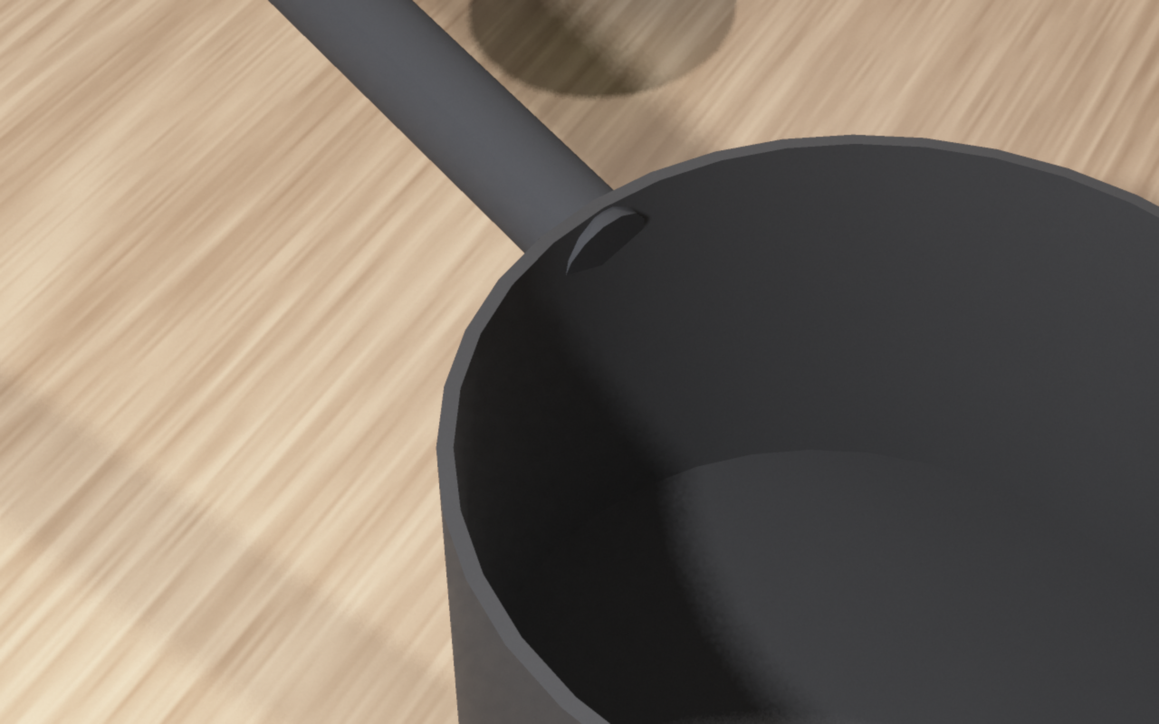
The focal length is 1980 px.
depth to pixel [1107, 699]: 16.6 in.
depth to pixel [557, 704]: 12.1 in.
depth to pixel [199, 443]: 18.5 in.
depth to pixel [665, 560]: 17.5 in.
depth to pixel [580, 251]: 15.3 in.
depth to pixel [804, 353]: 17.5 in.
distance camera to pixel [528, 518]: 16.7 in.
